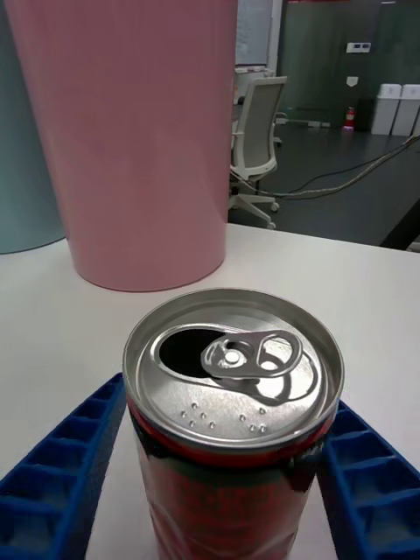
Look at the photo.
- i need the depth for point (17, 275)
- 310 millimetres.
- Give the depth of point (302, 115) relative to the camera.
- 6183 millimetres.
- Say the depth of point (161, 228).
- 256 millimetres.
